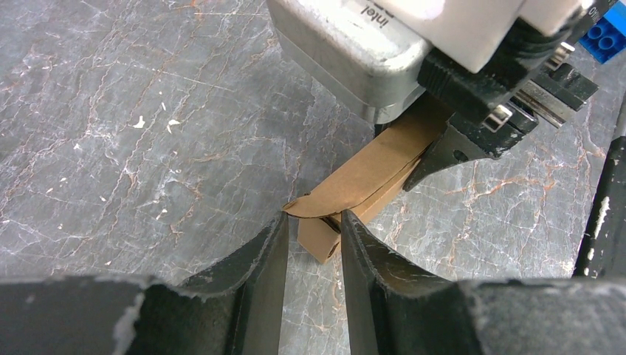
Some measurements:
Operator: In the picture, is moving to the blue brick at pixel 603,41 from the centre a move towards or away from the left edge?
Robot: away from
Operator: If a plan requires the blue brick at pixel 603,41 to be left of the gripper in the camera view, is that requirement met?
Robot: no
